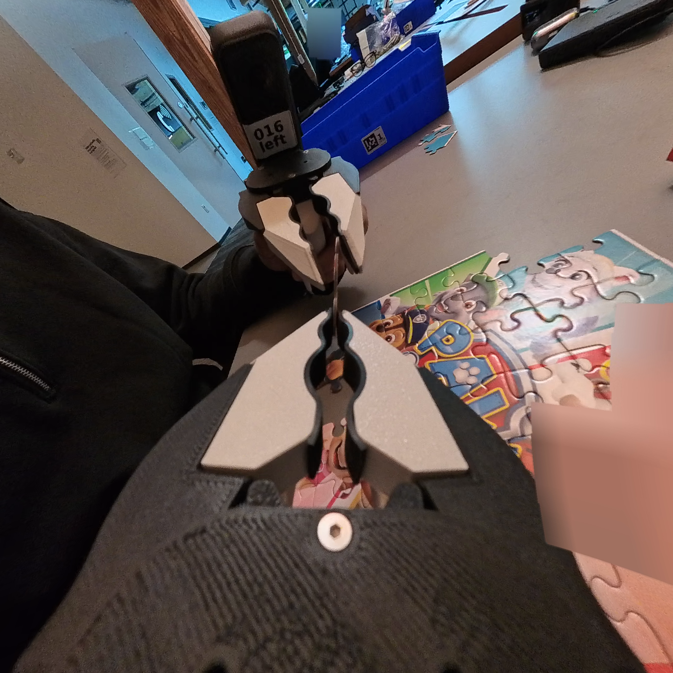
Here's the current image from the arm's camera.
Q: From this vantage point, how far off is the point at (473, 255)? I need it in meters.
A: That's 0.242 meters.
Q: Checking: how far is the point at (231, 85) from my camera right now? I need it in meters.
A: It's roughly 0.192 meters from the lens.
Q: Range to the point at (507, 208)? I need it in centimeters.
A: Its depth is about 25.5 centimeters.
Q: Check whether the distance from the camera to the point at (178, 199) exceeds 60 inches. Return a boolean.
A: True
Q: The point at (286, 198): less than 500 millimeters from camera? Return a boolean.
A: True
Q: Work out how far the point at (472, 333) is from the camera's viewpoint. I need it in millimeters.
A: Somewhere near 194 millimeters.
